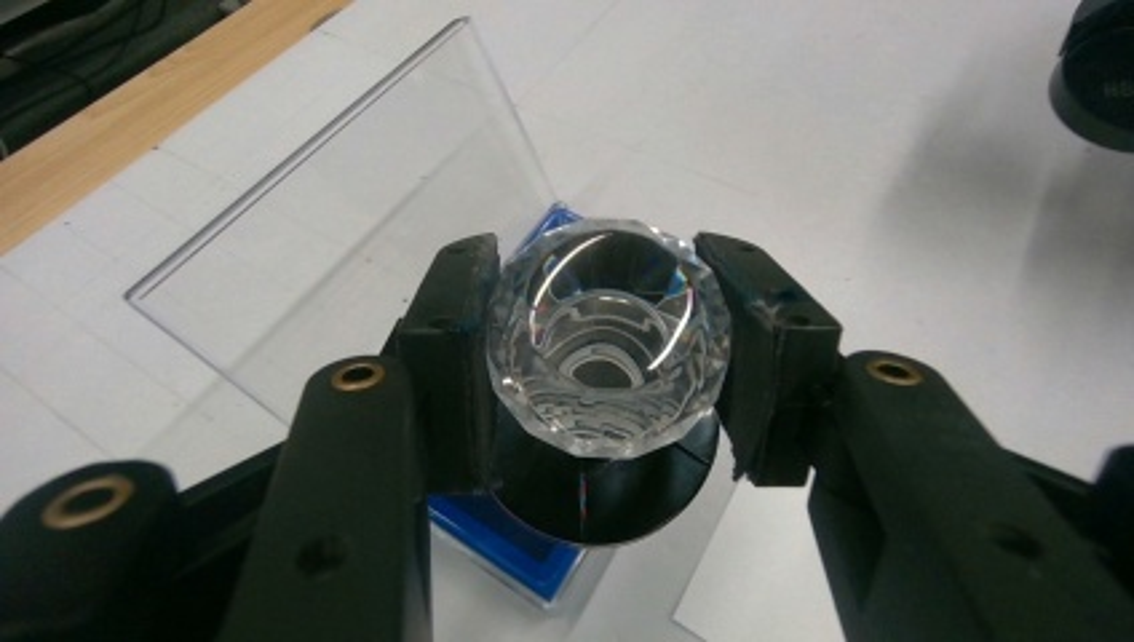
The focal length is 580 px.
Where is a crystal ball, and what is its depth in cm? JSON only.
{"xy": [608, 314], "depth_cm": 9.8}
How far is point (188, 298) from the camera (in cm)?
15.4
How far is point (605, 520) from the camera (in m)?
0.104
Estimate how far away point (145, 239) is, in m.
0.274
